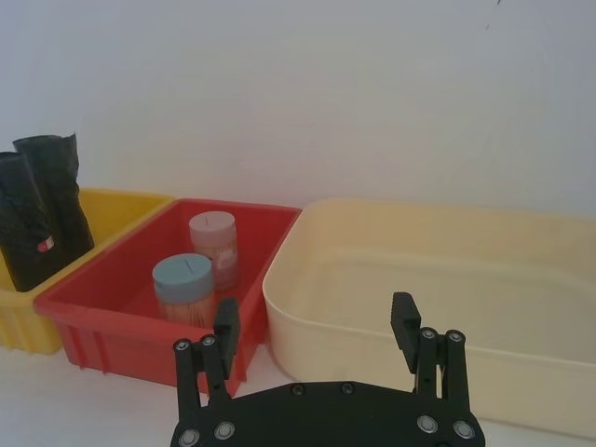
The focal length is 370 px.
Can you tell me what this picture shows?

A black robotic gripper faces a row of yellow, red and cream plastic bins on a white surface, with a few items in the yellow and red ones.

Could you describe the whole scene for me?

Three open plastic bins stand side by side on a white surface in front of a plain pale wall. The yellow one on the left holds dark black objects, the red one holds two lidded containers, one with a pinkish lid and one with a grey-blue lid, and no items are visible in the large cream one on the right. The two fingers of a black gripper reach in from the bottom of the view.

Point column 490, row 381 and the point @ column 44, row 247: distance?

415mm.

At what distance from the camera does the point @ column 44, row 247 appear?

365mm.

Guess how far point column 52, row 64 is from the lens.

534mm.

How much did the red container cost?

Can't tell from the photo.

